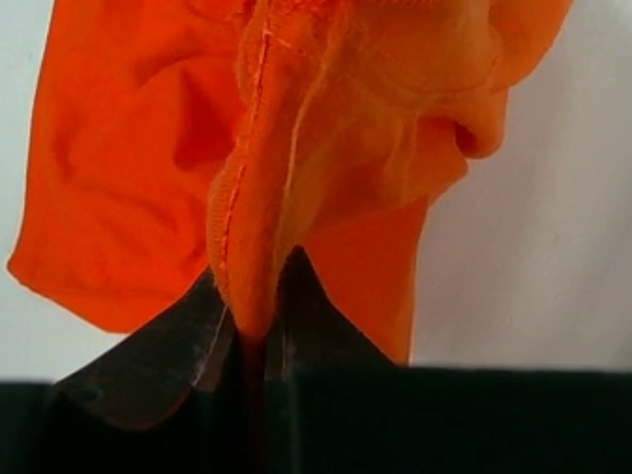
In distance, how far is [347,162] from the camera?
0.13m

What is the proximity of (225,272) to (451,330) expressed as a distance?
31.5 cm

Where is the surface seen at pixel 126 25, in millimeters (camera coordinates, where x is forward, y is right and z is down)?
(450, -120, -134)

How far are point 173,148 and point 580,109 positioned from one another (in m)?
0.23

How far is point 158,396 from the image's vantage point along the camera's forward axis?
74 millimetres

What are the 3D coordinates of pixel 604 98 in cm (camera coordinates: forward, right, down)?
(37.0, 14.6, -7.0)

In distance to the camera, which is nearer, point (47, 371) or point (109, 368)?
point (109, 368)

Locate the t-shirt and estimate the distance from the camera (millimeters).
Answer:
(147,109), 447 millimeters

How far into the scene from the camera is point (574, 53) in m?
0.37

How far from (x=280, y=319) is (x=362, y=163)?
4.5cm

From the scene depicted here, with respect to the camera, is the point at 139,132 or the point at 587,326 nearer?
the point at 587,326

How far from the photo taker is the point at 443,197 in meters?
0.40

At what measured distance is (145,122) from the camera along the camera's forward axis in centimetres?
44.9

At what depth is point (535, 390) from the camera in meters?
0.04

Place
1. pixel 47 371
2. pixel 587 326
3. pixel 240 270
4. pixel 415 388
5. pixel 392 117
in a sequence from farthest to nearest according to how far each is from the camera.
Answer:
pixel 47 371 > pixel 587 326 > pixel 392 117 > pixel 240 270 > pixel 415 388

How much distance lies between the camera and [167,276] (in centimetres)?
45.6

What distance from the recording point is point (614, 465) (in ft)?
0.11

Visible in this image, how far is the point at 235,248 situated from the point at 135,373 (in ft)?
0.09
